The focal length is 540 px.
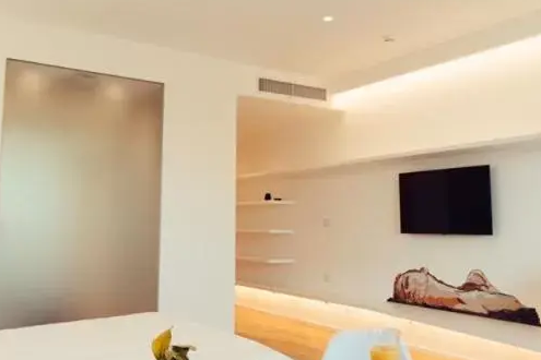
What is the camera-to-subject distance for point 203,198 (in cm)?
536

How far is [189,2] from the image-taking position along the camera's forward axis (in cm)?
415

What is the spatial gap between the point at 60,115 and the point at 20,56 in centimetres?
56

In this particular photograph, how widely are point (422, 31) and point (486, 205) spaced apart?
166cm

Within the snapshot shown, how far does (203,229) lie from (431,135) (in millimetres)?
2458

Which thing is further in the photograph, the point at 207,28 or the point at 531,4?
the point at 207,28

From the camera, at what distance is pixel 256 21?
4479 millimetres

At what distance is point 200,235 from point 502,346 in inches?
117

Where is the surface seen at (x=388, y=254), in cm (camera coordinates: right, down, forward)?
(130, 79, 577)

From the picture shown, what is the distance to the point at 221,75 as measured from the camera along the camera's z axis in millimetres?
5543

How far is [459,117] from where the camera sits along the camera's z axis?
505 centimetres

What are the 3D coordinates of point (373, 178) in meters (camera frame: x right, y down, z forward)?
(1.19, -0.03, 6.02)

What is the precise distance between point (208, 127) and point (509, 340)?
134 inches

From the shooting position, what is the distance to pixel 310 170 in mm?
6879

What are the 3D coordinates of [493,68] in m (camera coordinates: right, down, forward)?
(2.07, -1.04, 4.73)

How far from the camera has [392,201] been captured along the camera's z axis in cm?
576

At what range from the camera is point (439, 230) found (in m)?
5.07

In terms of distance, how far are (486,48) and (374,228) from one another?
7.71 ft

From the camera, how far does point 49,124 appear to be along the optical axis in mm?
4620
